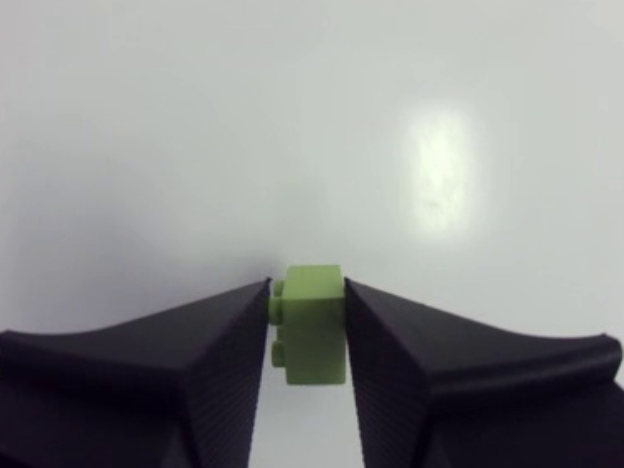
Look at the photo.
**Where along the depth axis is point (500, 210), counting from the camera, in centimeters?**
19.2cm.

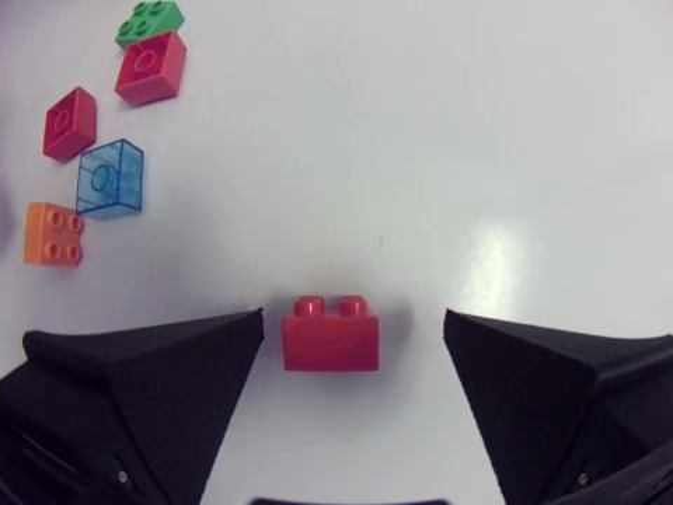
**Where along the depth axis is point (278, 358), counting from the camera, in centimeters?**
13.2cm.

